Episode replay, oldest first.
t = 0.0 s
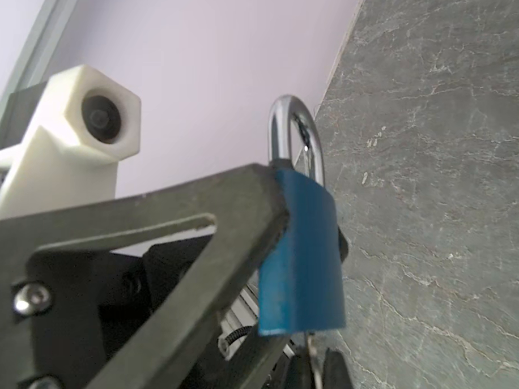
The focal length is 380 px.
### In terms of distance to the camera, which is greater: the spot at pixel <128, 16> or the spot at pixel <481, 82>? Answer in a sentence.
Between the spot at pixel <128, 16> and the spot at pixel <481, 82>, the one lying at greater depth is the spot at pixel <128, 16>.

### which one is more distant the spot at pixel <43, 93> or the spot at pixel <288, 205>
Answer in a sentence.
From the camera's viewpoint, the farther of the spot at pixel <43, 93> and the spot at pixel <288, 205> is the spot at pixel <43, 93>.

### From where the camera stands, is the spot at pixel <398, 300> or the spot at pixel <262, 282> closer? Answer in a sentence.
Between the spot at pixel <398, 300> and the spot at pixel <262, 282>, the one that comes first in depth is the spot at pixel <262, 282>.

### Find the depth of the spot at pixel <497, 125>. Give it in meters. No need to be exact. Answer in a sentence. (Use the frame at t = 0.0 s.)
The distance from the camera to the spot at pixel <497, 125> is 0.36 meters.

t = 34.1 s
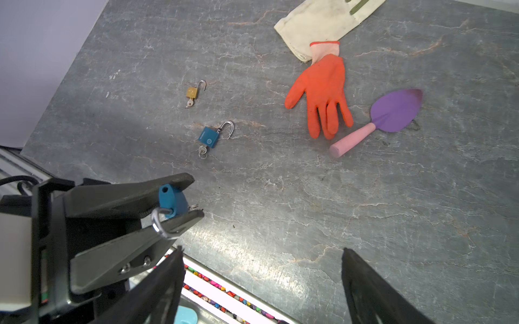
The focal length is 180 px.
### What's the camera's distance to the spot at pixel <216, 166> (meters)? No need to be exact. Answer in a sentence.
From the viewpoint of this photo, the spot at pixel <216, 166> is 0.40 meters away.

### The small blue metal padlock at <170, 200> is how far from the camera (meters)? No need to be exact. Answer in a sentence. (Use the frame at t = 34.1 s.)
Looking through the camera, the small blue metal padlock at <170, 200> is about 0.14 meters away.

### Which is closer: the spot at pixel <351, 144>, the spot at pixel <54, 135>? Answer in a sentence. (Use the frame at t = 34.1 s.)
Checking the spot at pixel <351, 144> against the spot at pixel <54, 135>, the one with less depth is the spot at pixel <351, 144>.

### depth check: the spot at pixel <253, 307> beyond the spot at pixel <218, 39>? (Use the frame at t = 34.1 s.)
no

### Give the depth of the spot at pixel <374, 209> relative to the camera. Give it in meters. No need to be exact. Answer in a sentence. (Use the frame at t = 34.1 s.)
From the lens, the spot at pixel <374, 209> is about 0.35 meters away.

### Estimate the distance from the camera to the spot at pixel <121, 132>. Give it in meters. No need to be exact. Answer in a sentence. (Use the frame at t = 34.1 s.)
Seen from the camera, the spot at pixel <121, 132> lies at a depth of 0.46 meters.

